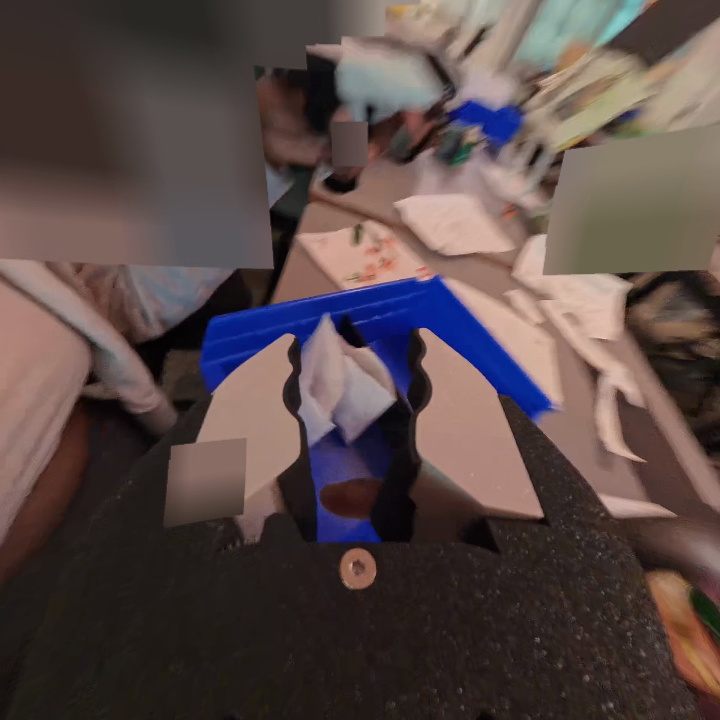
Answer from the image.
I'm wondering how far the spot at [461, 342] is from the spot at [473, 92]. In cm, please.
147.8
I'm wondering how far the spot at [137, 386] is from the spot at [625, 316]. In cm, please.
307.9
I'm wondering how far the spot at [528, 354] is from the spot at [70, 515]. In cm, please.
61.4
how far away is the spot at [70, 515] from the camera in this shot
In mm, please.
252
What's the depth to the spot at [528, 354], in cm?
52.3
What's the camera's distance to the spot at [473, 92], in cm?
128.6
